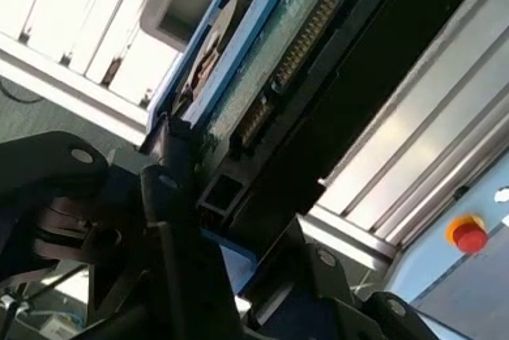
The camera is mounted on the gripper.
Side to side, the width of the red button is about 3.1 centimetres.
